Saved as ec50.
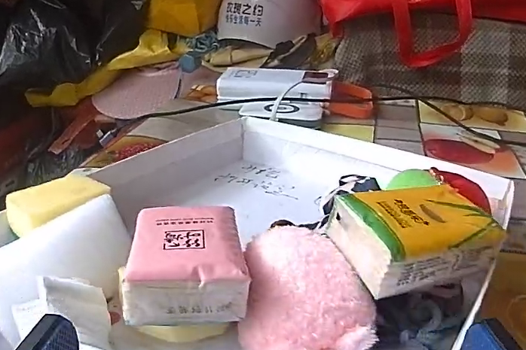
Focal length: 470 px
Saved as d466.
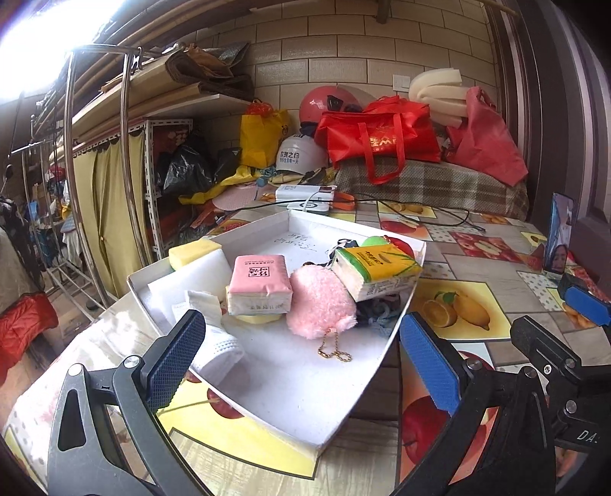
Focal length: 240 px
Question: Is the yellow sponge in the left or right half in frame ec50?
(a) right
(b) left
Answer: (b)

